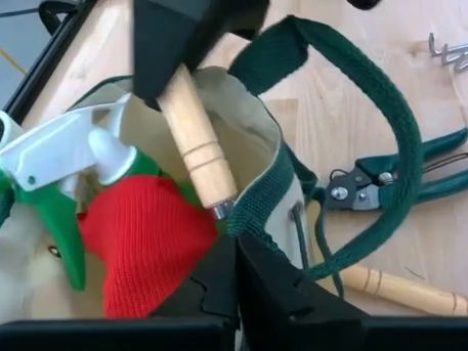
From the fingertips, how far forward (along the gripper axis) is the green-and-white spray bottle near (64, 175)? approx. 1.8 inches
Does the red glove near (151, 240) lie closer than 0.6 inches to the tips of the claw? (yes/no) no
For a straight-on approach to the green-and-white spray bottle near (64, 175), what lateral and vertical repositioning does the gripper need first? left 2.8 inches, then up 0.4 inches
